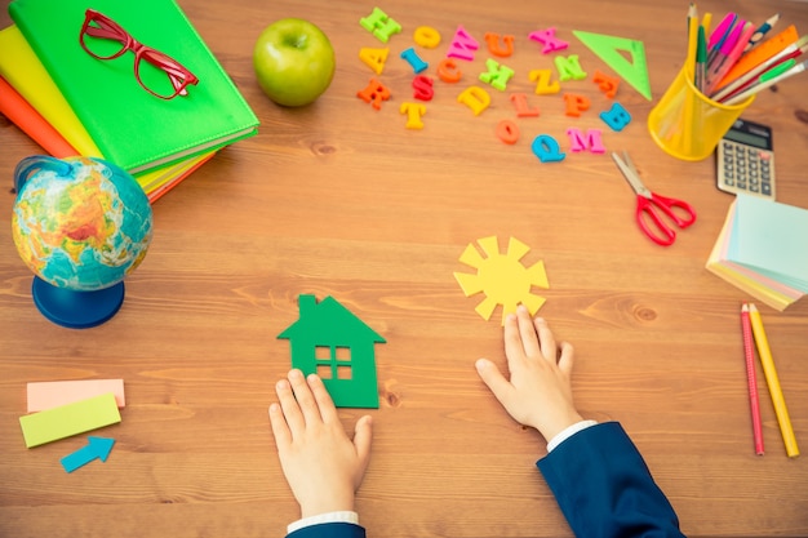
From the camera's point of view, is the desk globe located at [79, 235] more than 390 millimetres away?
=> Yes.
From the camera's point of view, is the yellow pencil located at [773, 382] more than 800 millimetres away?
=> Yes.
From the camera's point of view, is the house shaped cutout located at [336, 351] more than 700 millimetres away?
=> Yes.
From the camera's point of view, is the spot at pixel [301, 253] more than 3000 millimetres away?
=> No.
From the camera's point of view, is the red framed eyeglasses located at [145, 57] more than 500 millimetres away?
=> Yes.
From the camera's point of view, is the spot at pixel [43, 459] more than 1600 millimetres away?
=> No.
